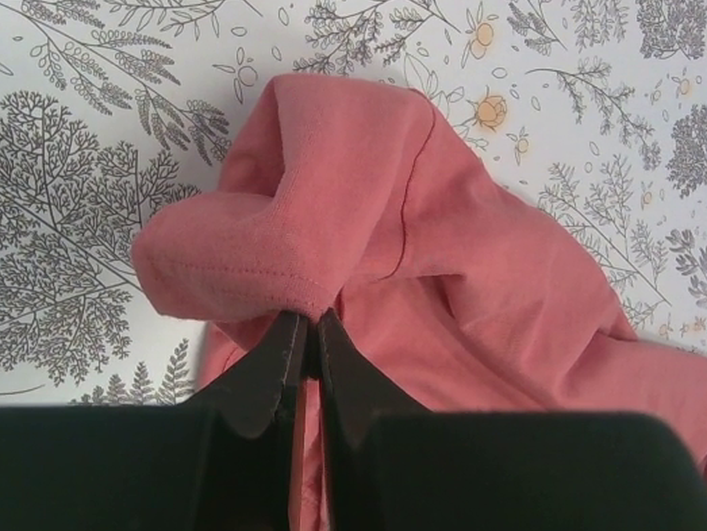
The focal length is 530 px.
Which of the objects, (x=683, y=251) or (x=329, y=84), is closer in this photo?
(x=329, y=84)

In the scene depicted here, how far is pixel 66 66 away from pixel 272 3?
8.5cm

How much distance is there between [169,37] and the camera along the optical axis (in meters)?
0.199

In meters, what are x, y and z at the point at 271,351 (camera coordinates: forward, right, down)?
(0.106, -0.017, 0.017)

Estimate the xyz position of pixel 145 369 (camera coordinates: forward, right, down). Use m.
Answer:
(0.228, -0.092, 0.046)

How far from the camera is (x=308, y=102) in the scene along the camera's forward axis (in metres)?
0.179

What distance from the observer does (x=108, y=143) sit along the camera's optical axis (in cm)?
19.9

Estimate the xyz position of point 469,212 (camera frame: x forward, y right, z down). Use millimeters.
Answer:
(252, 54, -25)

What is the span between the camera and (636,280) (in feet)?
1.220

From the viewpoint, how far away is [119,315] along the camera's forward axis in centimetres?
21.7

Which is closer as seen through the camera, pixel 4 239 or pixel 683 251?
pixel 4 239

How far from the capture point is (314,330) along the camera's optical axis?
13.6 centimetres

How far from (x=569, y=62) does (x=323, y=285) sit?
0.750ft

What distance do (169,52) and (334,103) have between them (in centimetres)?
7.3

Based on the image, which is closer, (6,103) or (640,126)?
(6,103)

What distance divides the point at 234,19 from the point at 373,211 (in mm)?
104

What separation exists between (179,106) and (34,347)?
0.114 m

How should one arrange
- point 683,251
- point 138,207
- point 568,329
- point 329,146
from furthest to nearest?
point 683,251
point 568,329
point 138,207
point 329,146

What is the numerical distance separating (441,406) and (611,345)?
12.3cm

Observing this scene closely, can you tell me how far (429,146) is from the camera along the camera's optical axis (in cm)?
24.0

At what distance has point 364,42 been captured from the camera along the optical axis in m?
0.238

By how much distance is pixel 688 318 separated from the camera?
41.3 cm

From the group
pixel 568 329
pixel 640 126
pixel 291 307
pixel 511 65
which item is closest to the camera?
pixel 291 307
